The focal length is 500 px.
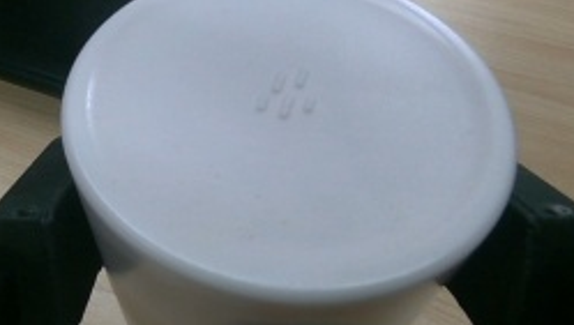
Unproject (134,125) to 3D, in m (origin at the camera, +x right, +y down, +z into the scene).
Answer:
(-0.021, -0.005, 0.066)

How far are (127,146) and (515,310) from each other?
0.190 feet

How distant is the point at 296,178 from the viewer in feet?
0.212

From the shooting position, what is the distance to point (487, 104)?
7.5 cm

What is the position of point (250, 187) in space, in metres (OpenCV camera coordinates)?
(-0.005, 0.003, 0.063)

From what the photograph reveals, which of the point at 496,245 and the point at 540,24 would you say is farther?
the point at 540,24

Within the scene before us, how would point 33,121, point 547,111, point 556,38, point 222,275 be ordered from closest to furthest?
point 222,275, point 33,121, point 547,111, point 556,38

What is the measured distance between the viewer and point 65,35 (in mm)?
235

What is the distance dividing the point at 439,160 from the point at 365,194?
12 mm

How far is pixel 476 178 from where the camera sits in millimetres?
68

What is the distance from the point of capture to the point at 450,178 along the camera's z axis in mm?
67

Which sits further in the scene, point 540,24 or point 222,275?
point 540,24

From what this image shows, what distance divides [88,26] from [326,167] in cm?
21.5

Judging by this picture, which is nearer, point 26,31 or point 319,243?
point 319,243

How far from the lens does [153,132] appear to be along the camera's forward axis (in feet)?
0.216

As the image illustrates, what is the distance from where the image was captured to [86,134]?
2.53 inches

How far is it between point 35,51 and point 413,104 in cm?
21.1

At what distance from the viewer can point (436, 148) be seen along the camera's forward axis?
7.0 cm

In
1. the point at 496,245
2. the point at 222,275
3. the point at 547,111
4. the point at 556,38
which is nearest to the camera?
the point at 222,275

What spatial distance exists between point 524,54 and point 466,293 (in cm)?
24.1

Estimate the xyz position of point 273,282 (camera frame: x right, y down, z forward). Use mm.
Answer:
(-2, 13, 57)

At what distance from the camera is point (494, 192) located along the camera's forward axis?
6.7cm
